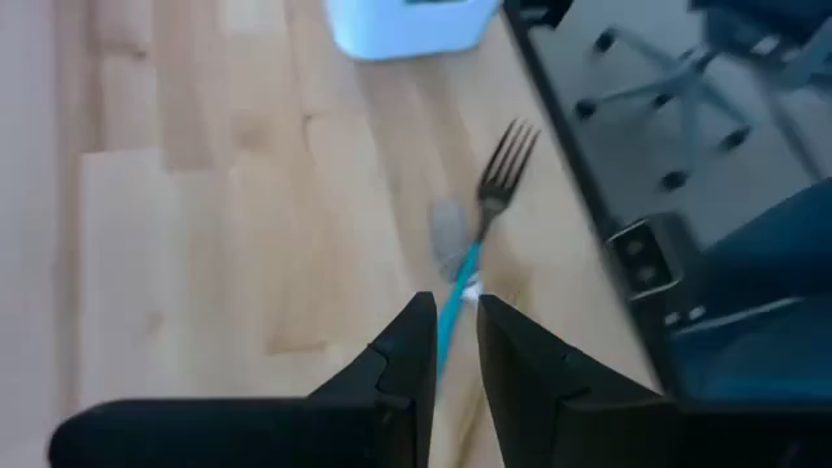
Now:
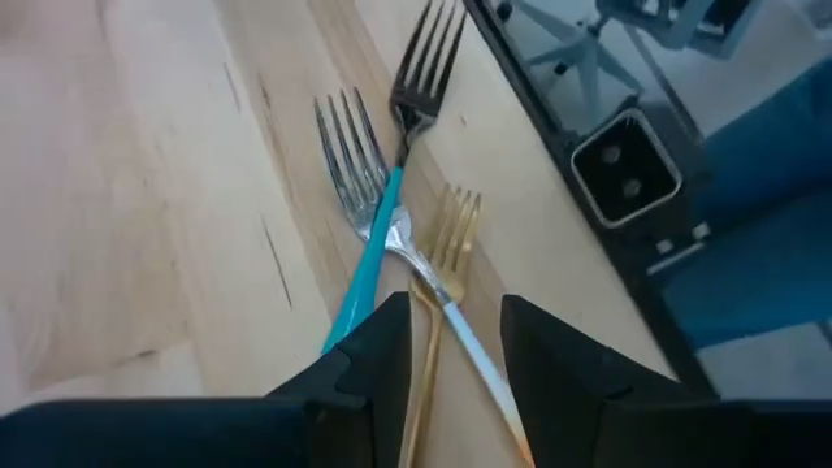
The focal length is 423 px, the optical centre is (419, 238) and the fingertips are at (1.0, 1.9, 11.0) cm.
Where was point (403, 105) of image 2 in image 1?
[483, 199]
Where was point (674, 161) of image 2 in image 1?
[679, 260]
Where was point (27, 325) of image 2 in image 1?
[266, 318]
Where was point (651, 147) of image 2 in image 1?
[659, 249]
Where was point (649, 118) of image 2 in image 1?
[664, 226]
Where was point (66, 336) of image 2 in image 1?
[284, 325]
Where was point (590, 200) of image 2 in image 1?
[622, 276]
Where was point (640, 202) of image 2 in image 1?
[651, 285]
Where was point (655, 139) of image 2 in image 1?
[665, 243]
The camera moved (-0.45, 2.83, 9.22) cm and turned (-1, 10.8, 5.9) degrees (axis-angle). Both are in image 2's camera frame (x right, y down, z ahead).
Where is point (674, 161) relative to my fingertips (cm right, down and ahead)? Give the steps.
Same point in image 1: (679, 260)
Lens distortion: small
With the camera's turn undone = (679, 260) rotated by (1, -10.8, -5.9) degrees = (580, 230)
Parallax in x = 580 − 674 = -94 px
Pixels from centre = 580 − 419 = 161 px
Depth = (focal length × move right − pixels from centre × move ahead) ÷ parallax = (423 × (-0.45) − 161 × 9.22) ÷ (-94) = (-190.35 − 1484.42) ÷ (-94) = -1674.77 ÷ (-94) = 17.8 cm
Right of the camera = (x − centre x) × depth ÷ focal length = (674 − 419) × 17.8 ÷ 423 = 10.7 cm
Down from the camera = (y − centre y) × depth ÷ focal length = (161 − 238) × 17.8 ÷ 423 = -3.2 cm
From the fingertips = (right, down, depth) − fingertips = (10.7, -3.2, 17.8) − (1.0, 1.9, 11.0) = (9.7, -5.1, 6.8) cm
Between the fingers? no
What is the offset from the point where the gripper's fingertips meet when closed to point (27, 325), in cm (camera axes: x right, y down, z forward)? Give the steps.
Same point in image 1: (266, 318)
Lens distortion: small
With the camera's turn undone = (266, 318) rotated by (1, -10.8, -5.9) degrees = (179, 338)
Parallax in x = 179 − 27 = 152 px
Pixels from centre = 179 − 419 = -240 px
Depth = (focal length × move right − pixels from centre × move ahead) ÷ parallax = (423 × (-0.45) − (-240) × 9.22) ÷ 152 = (-190.35 − (-2212.8)) ÷ 152 = 2022.45 ÷ 152 = 13.3 cm
Right of the camera ≈ -12.5 cm
Down from the camera ≈ 2.8 cm
From the fingertips = (right, down, depth) − fingertips = (-12.5, 2.8, 13.3) − (1.0, 1.9, 11.0) = (-13.5, 0.9, 2.3) cm
Between the fingers? no
